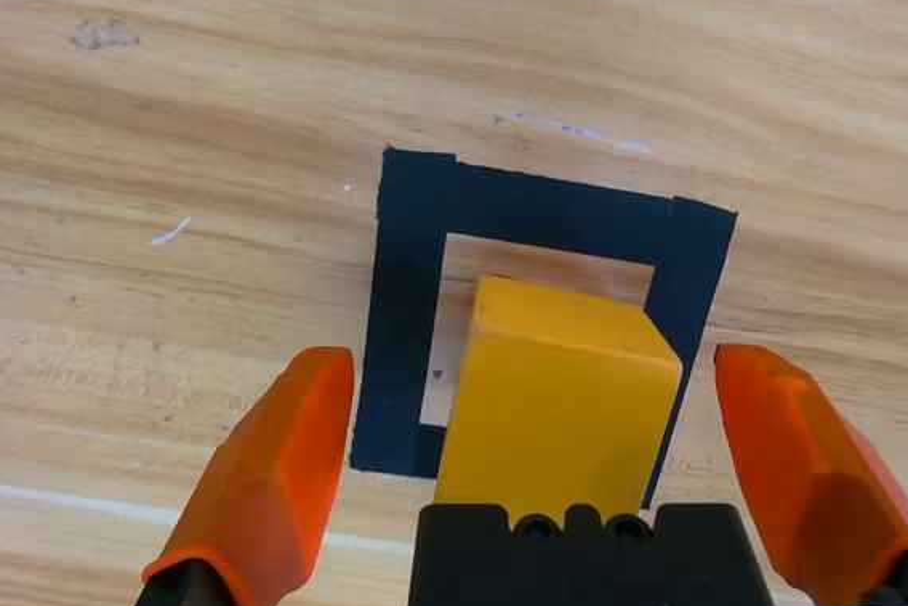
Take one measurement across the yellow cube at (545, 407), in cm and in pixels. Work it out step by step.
Actual size: about 3.8 cm
Opposite edges: (457, 389), (664, 433)
Size in pixels = sqrt((664 - 457)^2 + (433 - 389)^2) = 212 px
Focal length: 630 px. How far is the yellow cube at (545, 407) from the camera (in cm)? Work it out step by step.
Depth = focal length * actual size / size in pixels = 630 * 3.8 / 212 = 11.3 cm
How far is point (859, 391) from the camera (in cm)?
20.1
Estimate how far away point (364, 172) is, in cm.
17.7
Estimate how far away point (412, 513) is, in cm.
21.2
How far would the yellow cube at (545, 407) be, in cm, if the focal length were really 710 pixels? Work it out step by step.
Depth = focal length * actual size / size in pixels = 710 * 3.8 / 212 = 12.7 cm
